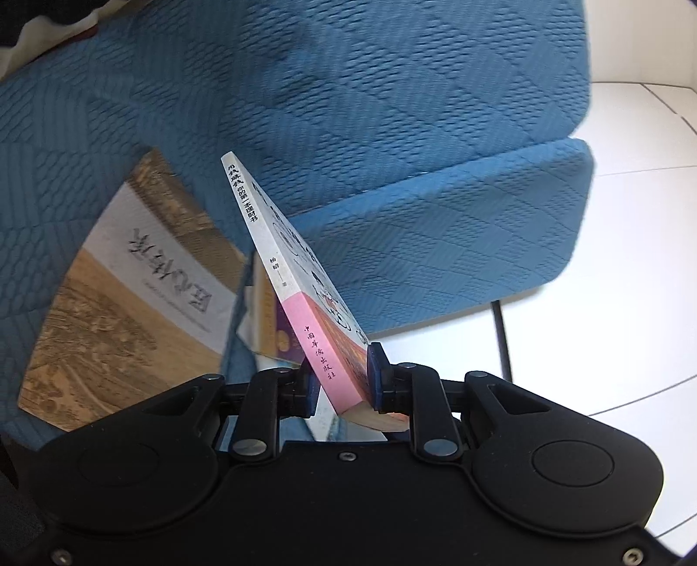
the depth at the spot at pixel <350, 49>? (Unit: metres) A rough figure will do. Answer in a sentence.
It's roughly 0.28m from the lens.

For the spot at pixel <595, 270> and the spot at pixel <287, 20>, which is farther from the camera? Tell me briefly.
the spot at pixel <595, 270>

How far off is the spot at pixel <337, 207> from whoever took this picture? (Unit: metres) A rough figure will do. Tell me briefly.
Approximately 0.43m.

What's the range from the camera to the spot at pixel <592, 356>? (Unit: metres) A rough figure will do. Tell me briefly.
Maybe 0.56m.

